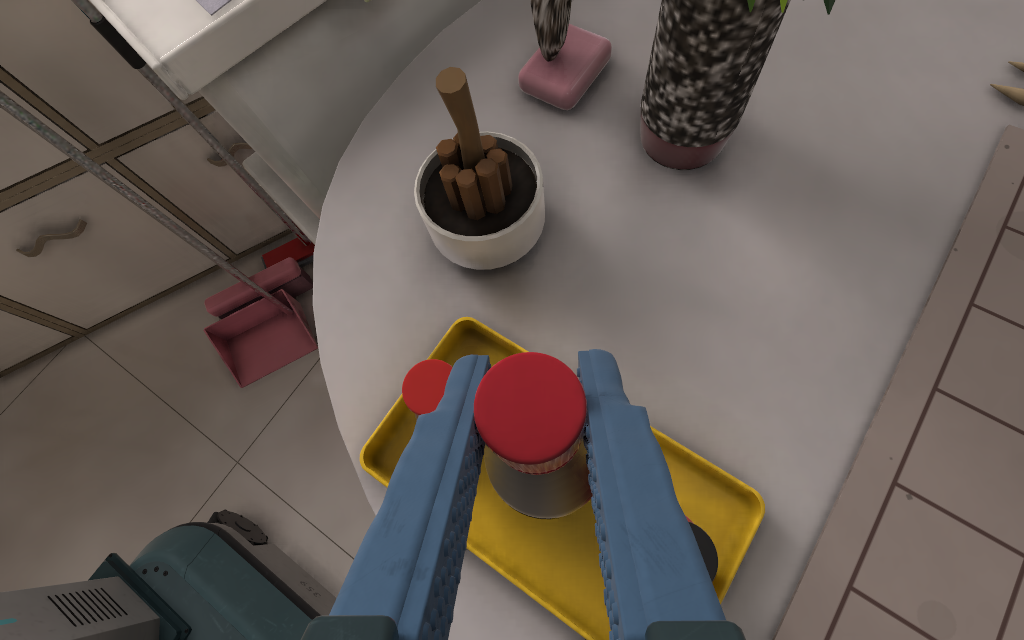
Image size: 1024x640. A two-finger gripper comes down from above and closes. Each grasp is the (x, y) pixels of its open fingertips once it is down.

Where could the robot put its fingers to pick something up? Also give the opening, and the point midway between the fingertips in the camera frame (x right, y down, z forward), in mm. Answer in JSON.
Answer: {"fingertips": [[430, 129], [492, 113]], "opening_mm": 39, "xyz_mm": [-31, -121, 318]}

